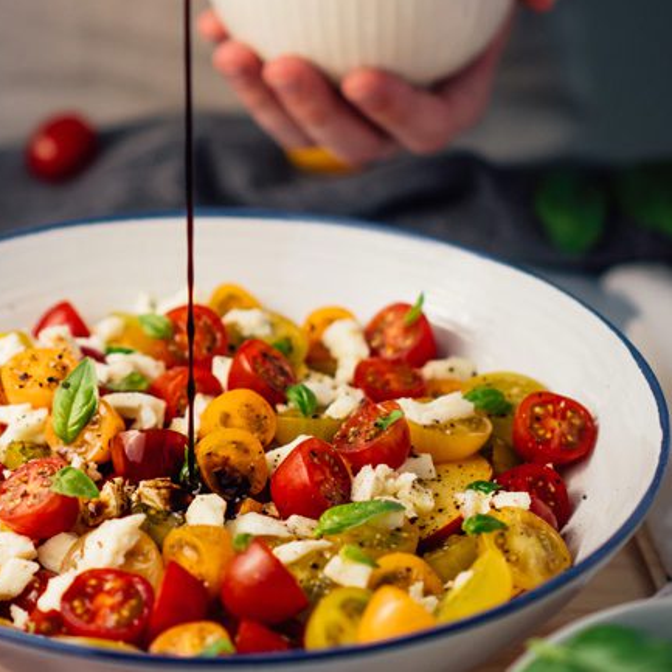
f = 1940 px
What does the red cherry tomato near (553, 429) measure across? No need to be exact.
3 centimetres

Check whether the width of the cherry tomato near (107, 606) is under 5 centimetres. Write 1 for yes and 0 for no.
1

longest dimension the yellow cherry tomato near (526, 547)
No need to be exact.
3 centimetres

